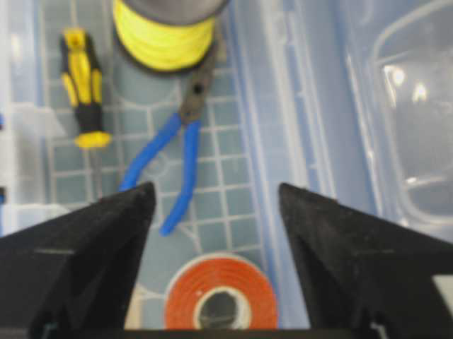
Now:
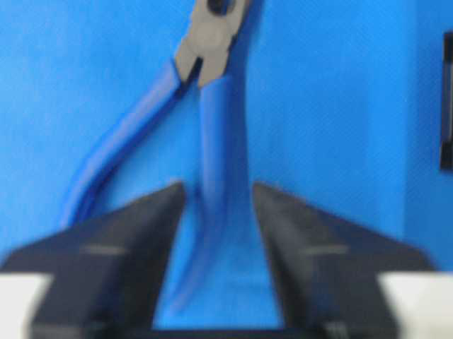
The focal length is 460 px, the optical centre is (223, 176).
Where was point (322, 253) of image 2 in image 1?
on the gripper
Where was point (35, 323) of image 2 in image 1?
on the gripper
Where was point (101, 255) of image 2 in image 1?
on the gripper
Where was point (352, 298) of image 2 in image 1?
on the gripper
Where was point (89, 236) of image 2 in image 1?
on the gripper
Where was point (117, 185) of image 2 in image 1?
out of view
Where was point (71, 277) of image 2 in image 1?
on the gripper
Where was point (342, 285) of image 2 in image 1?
on the gripper
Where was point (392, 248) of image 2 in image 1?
on the gripper
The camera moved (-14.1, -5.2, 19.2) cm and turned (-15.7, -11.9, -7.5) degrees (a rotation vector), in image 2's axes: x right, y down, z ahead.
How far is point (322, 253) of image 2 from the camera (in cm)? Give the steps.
Match in image 1: it moves with the camera, so can't triangulate
Depth by eye ≈ 9.0 cm
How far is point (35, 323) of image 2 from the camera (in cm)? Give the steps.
Match in image 1: it moves with the camera, so can't triangulate
Depth by eye ≈ 7.7 cm
